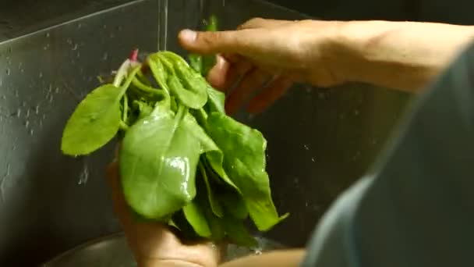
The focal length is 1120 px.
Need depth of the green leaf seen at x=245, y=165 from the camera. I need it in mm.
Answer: 1056 millimeters
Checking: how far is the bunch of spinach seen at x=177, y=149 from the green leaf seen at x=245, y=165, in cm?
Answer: 7.9 centimeters
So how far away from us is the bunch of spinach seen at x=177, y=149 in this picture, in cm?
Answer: 101.0 centimeters
